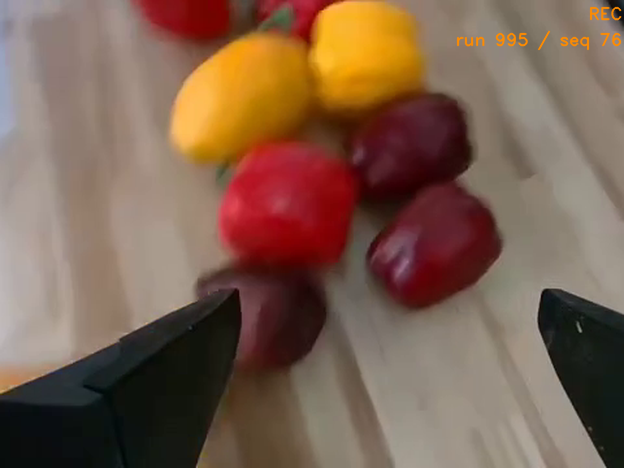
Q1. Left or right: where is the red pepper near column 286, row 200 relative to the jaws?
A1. left

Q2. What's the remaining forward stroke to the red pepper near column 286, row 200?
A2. 126 millimetres

